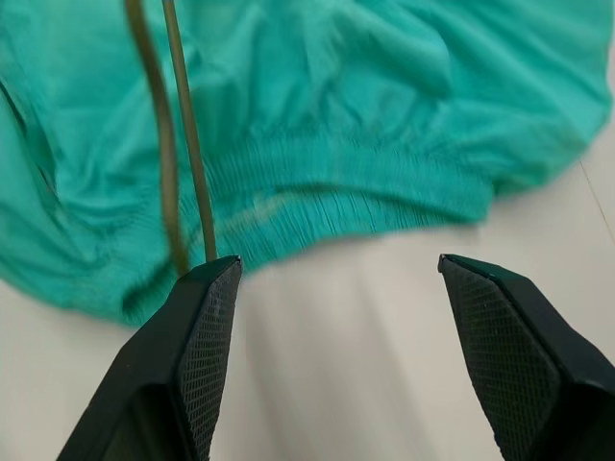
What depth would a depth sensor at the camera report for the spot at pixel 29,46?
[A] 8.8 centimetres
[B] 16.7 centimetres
B
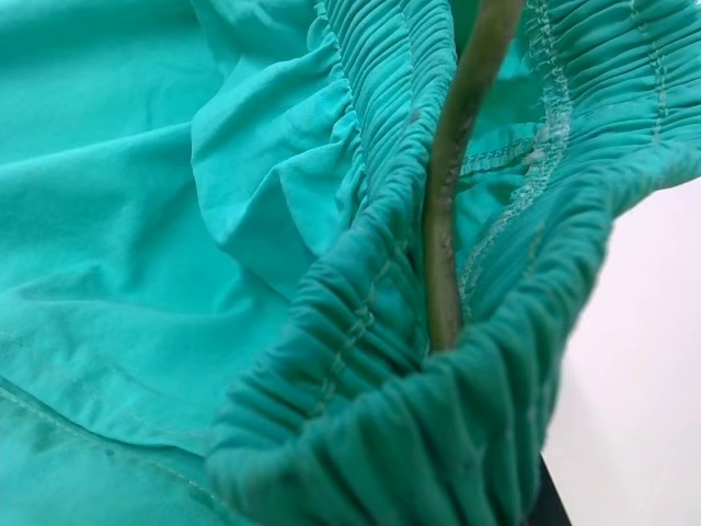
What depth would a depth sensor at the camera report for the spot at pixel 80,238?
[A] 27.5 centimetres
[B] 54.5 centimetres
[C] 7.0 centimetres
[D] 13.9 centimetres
D
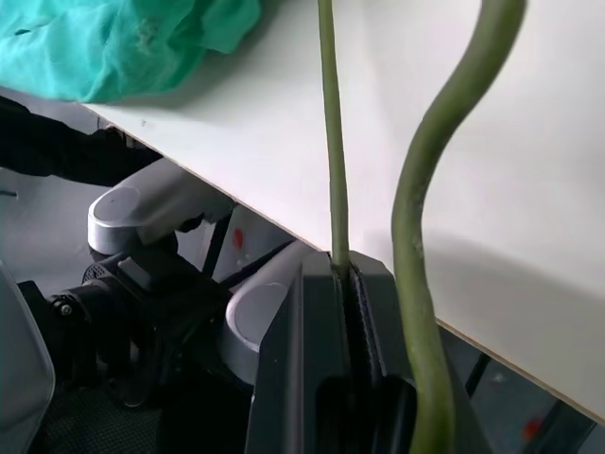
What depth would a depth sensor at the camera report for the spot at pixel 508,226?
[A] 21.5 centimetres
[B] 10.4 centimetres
B
